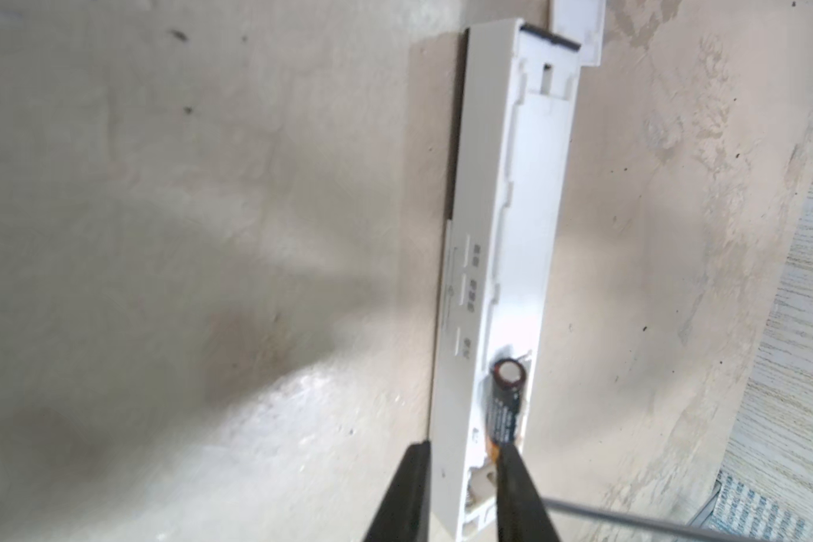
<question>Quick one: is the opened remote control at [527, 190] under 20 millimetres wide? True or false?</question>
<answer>false</answer>
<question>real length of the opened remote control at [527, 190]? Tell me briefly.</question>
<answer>150 millimetres.</answer>
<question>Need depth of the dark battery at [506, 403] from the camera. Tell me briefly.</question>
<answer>Estimated at 122 millimetres.</answer>
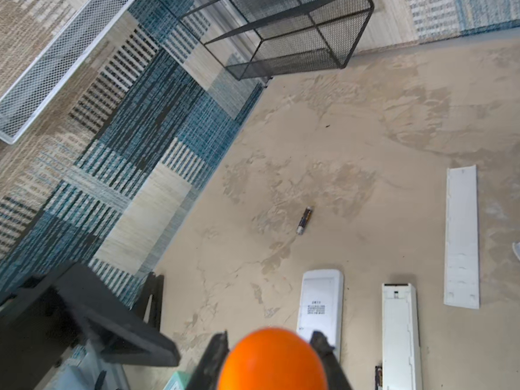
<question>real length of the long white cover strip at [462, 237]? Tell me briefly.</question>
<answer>149 millimetres.</answer>
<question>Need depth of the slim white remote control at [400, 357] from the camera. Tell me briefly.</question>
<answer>Estimated at 278 millimetres.</answer>
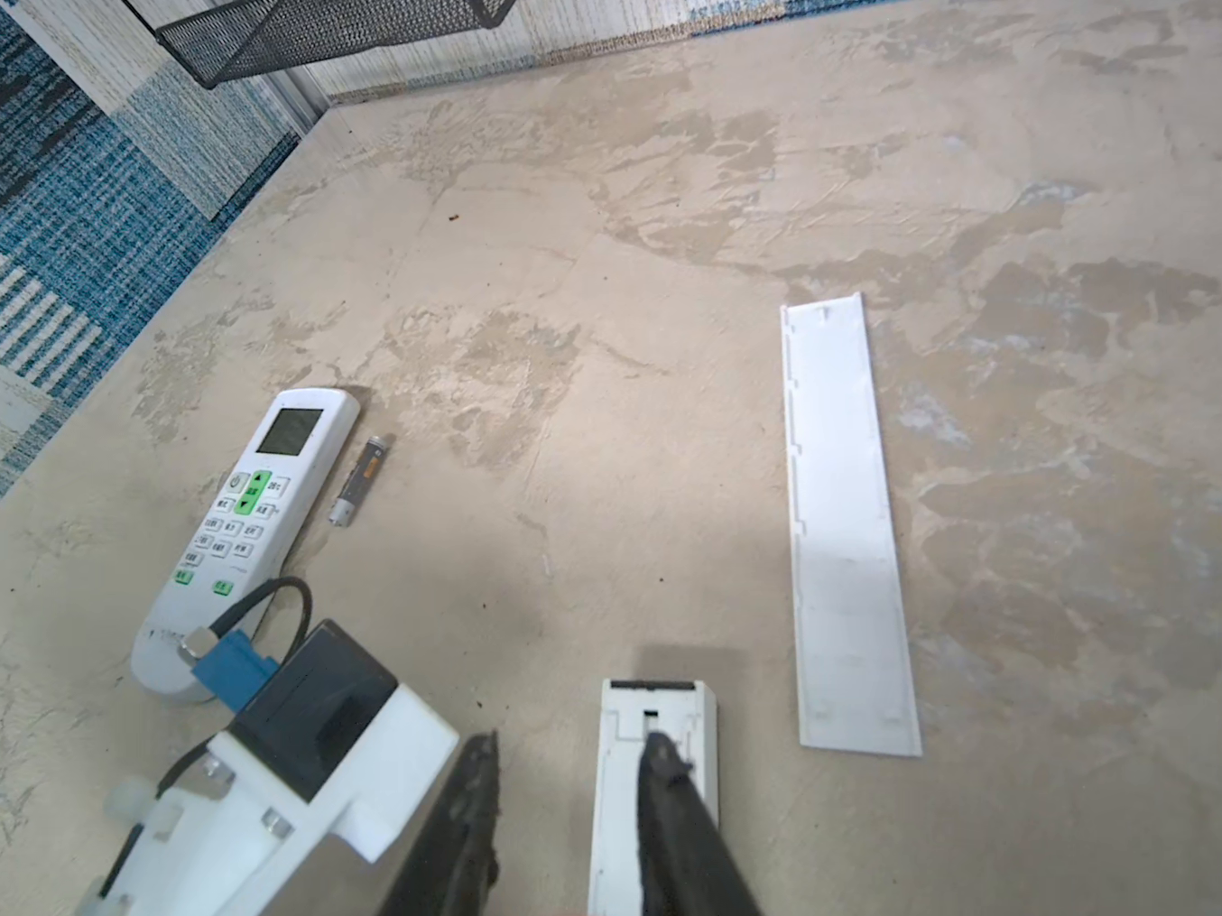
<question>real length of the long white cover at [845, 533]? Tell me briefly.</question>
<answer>149 millimetres.</answer>
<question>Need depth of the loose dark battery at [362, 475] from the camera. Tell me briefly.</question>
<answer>Estimated at 290 millimetres.</answer>
